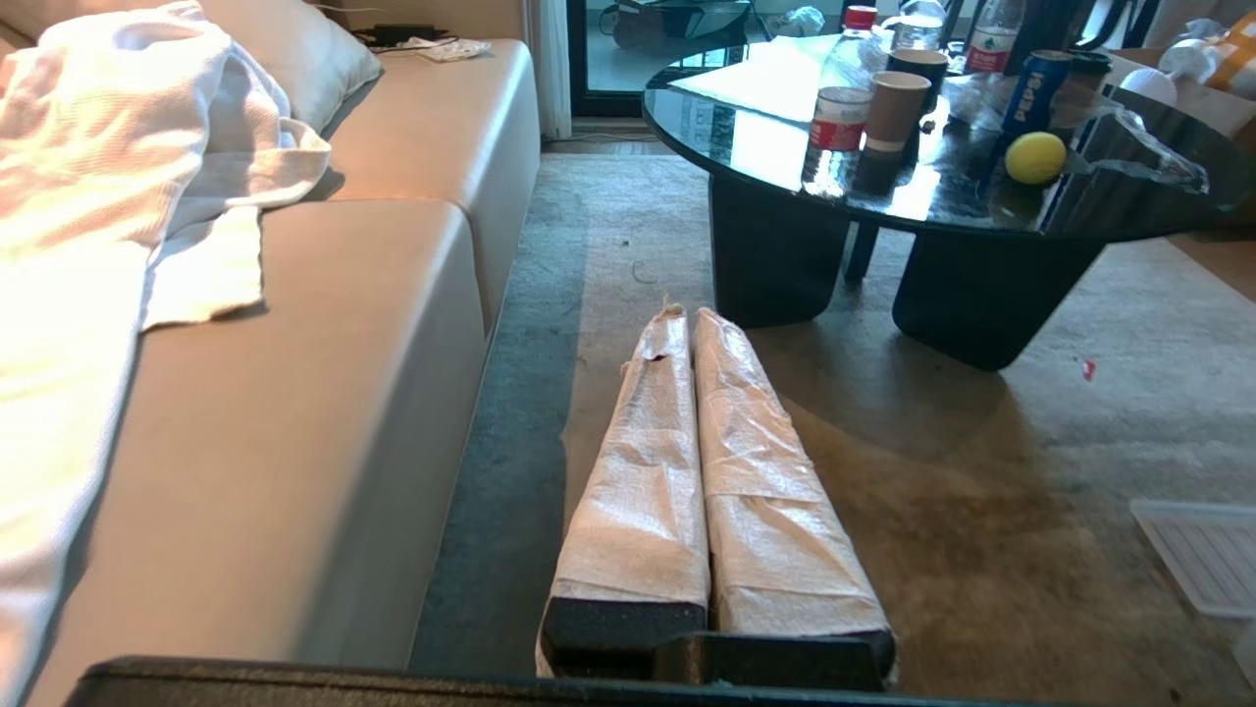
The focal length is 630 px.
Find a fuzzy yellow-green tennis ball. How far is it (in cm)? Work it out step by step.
Position in the image: (1035, 158)
Opposite edges: (1035, 132), (1035, 184)
Apparent span = 184 - 132 = 52 px
Physical span ≈ 6.8 cm
Distance = focal length * physical span / apparent span = 630 * 6.8 / 52 = 82.4 cm
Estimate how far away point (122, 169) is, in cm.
66.4
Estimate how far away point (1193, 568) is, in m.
0.902
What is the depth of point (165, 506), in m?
0.426
